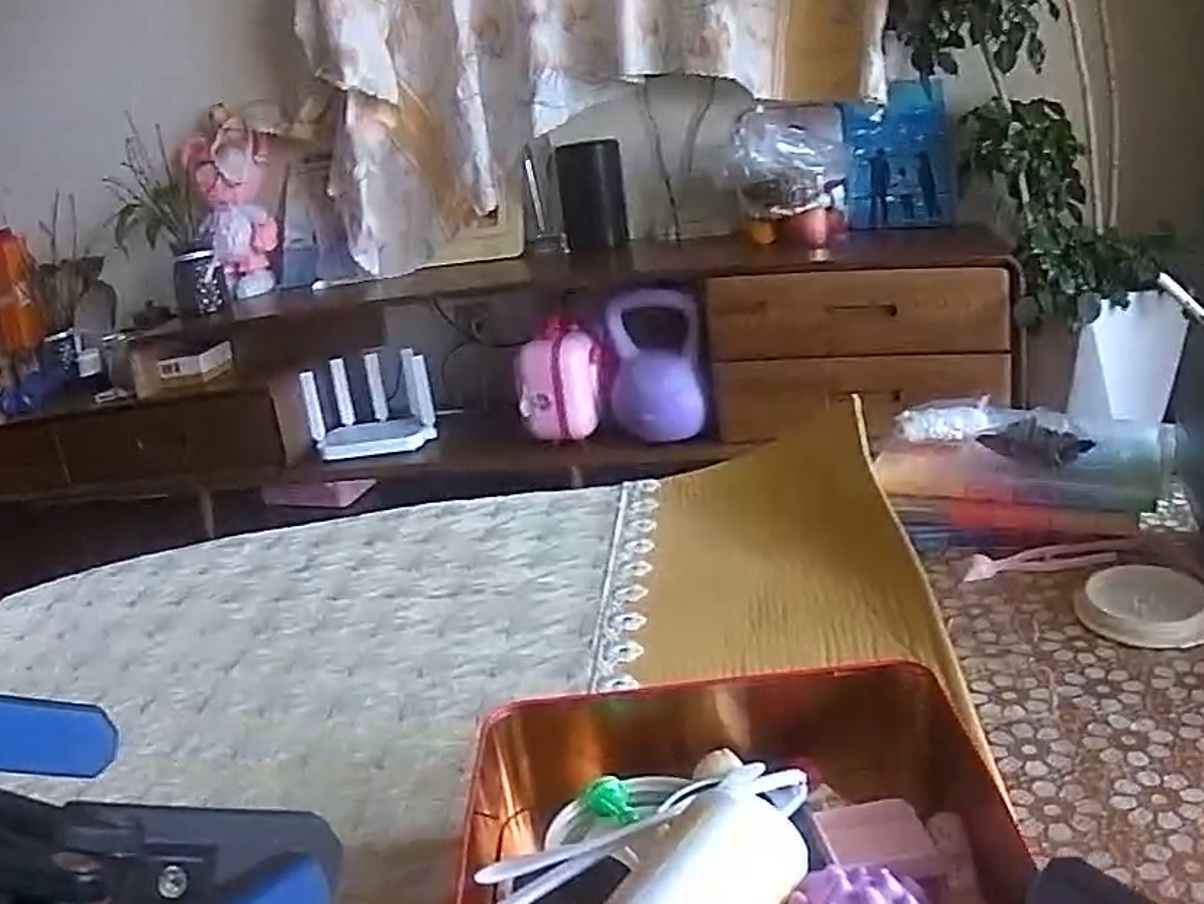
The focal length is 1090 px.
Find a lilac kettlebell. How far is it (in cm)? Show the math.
Pixel: (661, 391)
Edge pixels: (650, 288), (660, 440)
Span in pixels = sqrt((660 - 650)^2 + (440 - 288)^2) = 152 px
Physical span: about 26.9 cm
Depth = focal length * physical span / span in pixels = 1090 * 26.9 / 152 = 192.9 cm
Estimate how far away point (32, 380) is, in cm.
217.7
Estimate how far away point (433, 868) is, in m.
0.440
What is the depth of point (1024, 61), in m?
1.639
